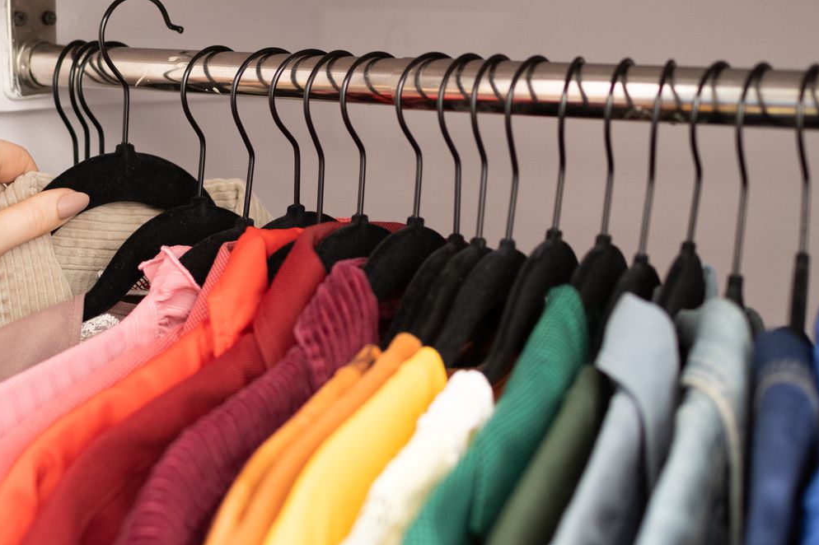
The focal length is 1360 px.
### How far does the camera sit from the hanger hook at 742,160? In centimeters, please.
Depth: 63.7 cm.

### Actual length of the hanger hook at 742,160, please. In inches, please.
Roughly 4.5 in.

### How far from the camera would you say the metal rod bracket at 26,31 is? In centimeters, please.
About 87.9 cm.

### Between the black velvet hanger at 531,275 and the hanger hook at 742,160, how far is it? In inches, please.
I'd say 4.4 in.

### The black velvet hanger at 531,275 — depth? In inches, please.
That's 25.7 in.

